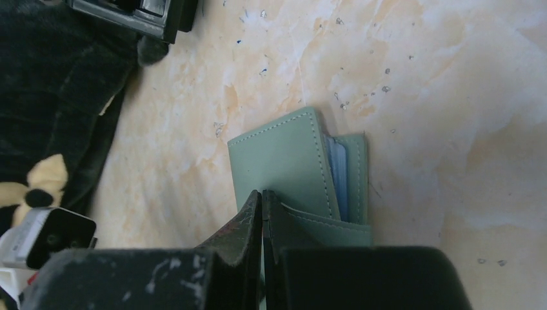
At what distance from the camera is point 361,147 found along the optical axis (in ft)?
0.413

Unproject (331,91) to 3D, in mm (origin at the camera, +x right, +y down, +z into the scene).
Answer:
(29, -33, 139)

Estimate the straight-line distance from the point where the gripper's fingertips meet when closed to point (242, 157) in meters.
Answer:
0.030

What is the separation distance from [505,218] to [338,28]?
0.344 feet

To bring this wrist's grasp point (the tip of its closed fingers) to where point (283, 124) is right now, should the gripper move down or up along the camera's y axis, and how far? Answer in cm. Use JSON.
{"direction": "up", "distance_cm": 3.8}

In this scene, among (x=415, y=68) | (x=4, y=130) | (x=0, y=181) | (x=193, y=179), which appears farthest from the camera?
(x=0, y=181)

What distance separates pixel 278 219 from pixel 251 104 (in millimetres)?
98

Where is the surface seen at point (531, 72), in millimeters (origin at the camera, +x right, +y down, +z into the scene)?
(83, -27, 88)

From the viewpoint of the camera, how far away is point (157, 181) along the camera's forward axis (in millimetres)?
276

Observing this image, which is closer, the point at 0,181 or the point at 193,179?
the point at 193,179

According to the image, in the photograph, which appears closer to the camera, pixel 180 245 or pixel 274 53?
pixel 274 53

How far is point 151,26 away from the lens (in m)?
0.191

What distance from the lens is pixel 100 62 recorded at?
10.41 inches

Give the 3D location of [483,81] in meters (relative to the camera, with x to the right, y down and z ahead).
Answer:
(0.074, -0.026, 0.097)

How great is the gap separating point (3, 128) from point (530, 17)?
0.415 m

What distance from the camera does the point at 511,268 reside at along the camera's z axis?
0.093 metres

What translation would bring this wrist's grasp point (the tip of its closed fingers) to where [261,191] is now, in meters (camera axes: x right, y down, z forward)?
(-0.003, -0.001, 0.006)

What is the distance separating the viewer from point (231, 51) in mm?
193

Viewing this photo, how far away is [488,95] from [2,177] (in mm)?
461

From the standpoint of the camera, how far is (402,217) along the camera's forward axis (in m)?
0.117

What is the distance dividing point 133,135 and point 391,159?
294mm

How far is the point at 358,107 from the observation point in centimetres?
12.9

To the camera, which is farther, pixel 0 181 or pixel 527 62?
pixel 0 181

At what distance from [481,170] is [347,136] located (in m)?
0.054

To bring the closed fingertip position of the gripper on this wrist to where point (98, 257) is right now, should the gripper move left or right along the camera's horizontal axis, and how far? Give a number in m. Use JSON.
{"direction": "left", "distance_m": 0.017}

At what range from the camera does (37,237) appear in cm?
18.3

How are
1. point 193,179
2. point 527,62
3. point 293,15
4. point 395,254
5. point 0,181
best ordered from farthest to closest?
1. point 0,181
2. point 193,179
3. point 293,15
4. point 527,62
5. point 395,254
